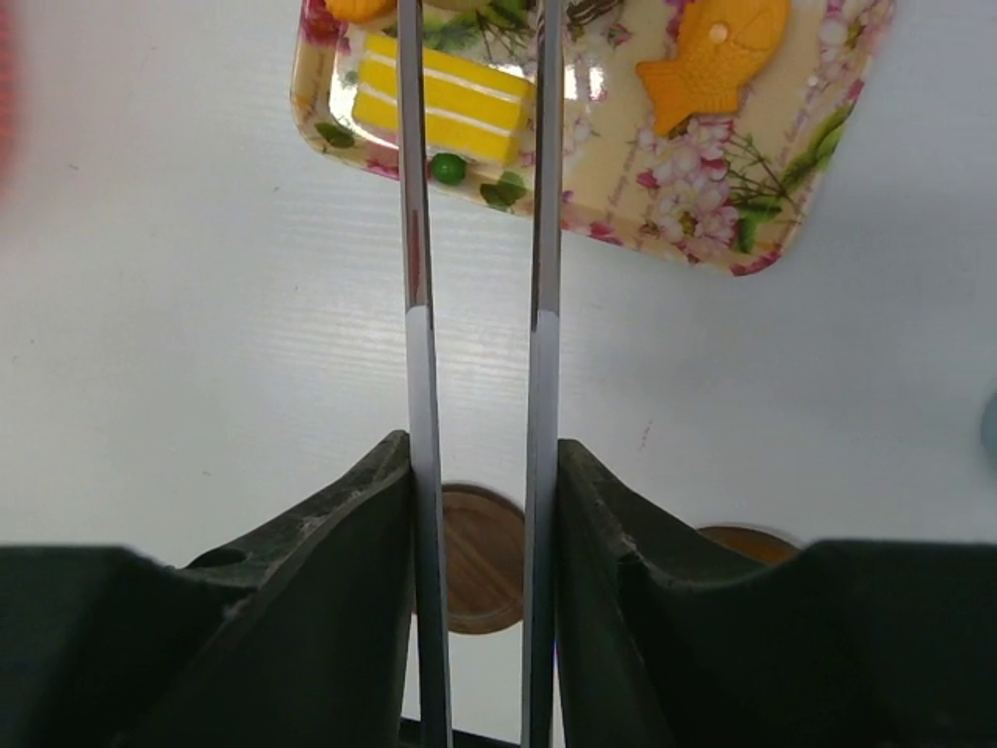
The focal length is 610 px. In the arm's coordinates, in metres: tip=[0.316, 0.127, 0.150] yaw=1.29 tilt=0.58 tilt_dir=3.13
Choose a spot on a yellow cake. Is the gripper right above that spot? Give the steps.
Yellow cake: at (479, 105)
Spot straight below the gripper: (540, 318)
Error right in the picture ≈ -0.022 m
Error up in the picture ≈ 0.087 m
Picture right, in the arm's axes = (cos(yaw), sin(yaw)) = (cos(1.29), sin(1.29)) = (0.277, 0.961)
Picture up, in the arm's axes = (-sin(yaw), cos(yaw)) = (-0.961, 0.277)
Move = error right * picture right + error up * picture up = -0.022 * (0.277, 0.961) + 0.087 * (-0.961, 0.277) = (-0.090, 0.003) m
Goal = tip + move = (0.316, 0.127) + (-0.090, 0.003) = (0.226, 0.130) m
Length of the move = sqrt((-0.090)^2 + 0.003^2) = 0.090 m
Lined up (within 0.02 m)? 0.090 >= 0.02, so no
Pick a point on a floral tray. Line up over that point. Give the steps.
Floral tray: at (718, 194)
Spot straight below the gripper: (540, 318)
Error right in the picture ≈ 0.071 m
Error up in the picture ≈ 0.056 m
Picture right, in the arm's axes = (cos(yaw), sin(yaw)) = (cos(1.29), sin(1.29)) = (0.277, 0.961)
Picture up, in the arm's axes = (-sin(yaw), cos(yaw)) = (-0.961, 0.277)
Move = error right * picture right + error up * picture up = 0.071 * (0.277, 0.961) + 0.056 * (-0.961, 0.277) = (-0.034, 0.084) m
Goal = tip + move = (0.316, 0.127) + (-0.034, 0.084) = (0.282, 0.211) m
Length of the move = sqrt((-0.034)^2 + 0.084^2) = 0.091 m
Lined up before moving (within 0.02 m)? 0.091 >= 0.02, so no
